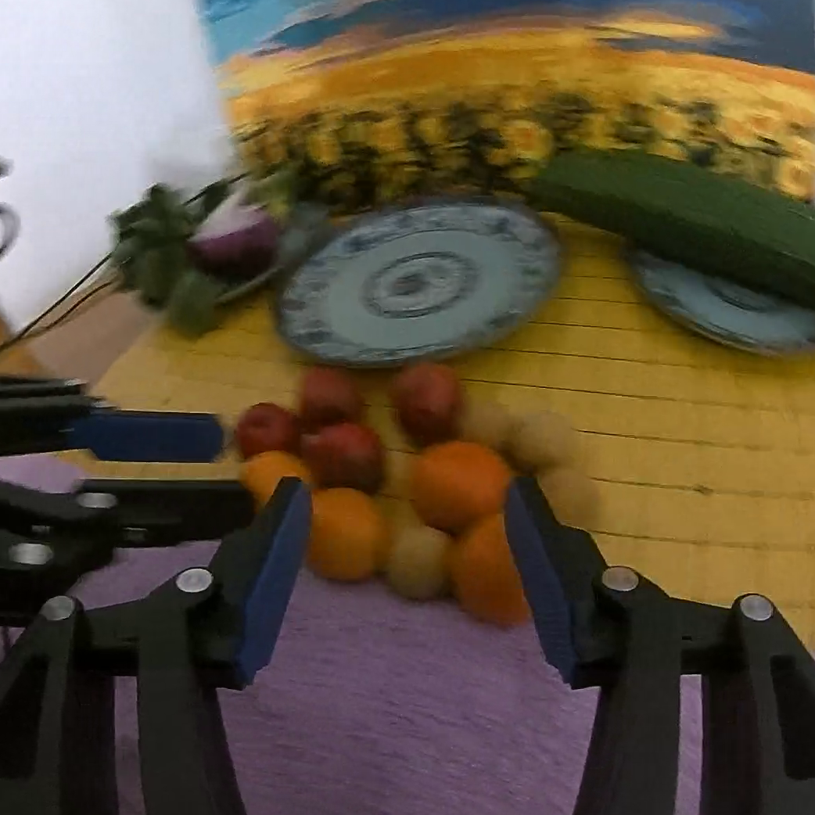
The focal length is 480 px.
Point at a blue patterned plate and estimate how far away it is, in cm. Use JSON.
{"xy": [432, 277], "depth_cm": 29.1}
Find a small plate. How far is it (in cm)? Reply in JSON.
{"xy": [719, 309], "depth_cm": 21.2}
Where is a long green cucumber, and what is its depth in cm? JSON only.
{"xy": [784, 267], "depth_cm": 17.4}
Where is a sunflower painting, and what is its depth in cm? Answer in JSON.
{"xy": [441, 12], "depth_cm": 26.9}
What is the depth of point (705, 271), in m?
0.233
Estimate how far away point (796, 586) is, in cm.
11.4
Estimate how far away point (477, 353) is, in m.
0.239
